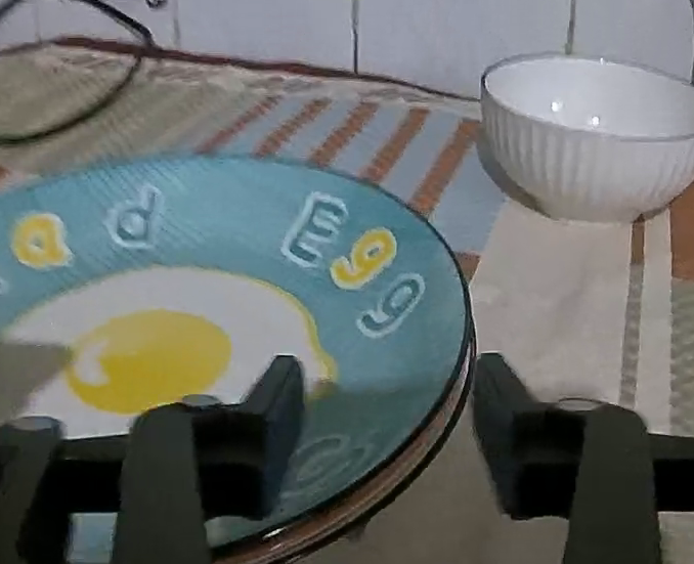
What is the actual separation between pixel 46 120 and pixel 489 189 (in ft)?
0.966

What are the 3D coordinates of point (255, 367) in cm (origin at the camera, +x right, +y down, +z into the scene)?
(-2.9, 2.7, 23.7)

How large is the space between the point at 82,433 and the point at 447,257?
0.405 ft

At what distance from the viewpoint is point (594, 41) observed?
1.523 feet

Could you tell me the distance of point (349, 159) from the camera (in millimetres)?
415

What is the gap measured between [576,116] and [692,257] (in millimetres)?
105

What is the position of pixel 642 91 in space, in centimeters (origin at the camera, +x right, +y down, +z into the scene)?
(15.8, -10.0, 37.7)

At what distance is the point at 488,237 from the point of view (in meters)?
0.344

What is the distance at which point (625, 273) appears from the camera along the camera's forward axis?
317mm

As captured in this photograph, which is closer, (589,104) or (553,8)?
(589,104)

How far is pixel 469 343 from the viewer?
0.202 m

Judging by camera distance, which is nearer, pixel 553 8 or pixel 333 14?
pixel 553 8

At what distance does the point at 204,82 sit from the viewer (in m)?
0.528

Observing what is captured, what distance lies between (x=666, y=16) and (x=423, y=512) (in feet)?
1.217

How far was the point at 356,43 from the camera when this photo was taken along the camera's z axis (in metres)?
0.526

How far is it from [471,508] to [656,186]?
0.177 meters

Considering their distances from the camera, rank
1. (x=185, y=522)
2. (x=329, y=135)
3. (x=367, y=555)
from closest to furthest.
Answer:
(x=185, y=522) < (x=367, y=555) < (x=329, y=135)

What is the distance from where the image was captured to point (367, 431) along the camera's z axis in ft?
0.643

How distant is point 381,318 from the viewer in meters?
0.244

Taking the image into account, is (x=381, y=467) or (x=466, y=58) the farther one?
(x=466, y=58)

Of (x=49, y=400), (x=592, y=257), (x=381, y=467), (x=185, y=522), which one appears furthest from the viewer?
(x=592, y=257)

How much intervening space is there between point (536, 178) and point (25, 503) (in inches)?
11.79

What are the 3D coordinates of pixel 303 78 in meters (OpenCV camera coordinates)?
(-0.031, -0.142, 0.522)
